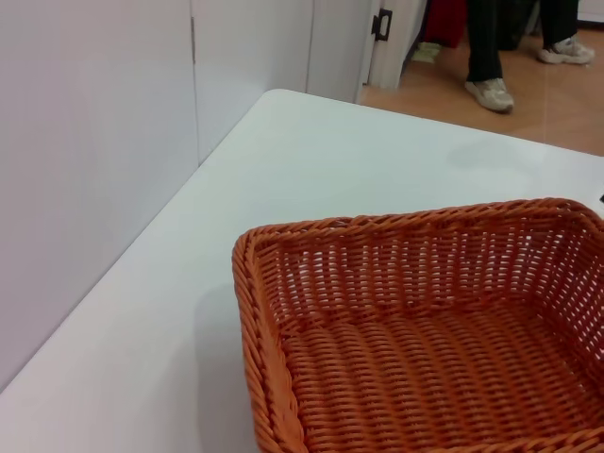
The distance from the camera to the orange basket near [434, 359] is 42.5 cm.
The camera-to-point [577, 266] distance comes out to 43.3 cm.
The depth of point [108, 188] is 46.5 cm.
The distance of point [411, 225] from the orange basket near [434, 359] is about 10.0 cm.
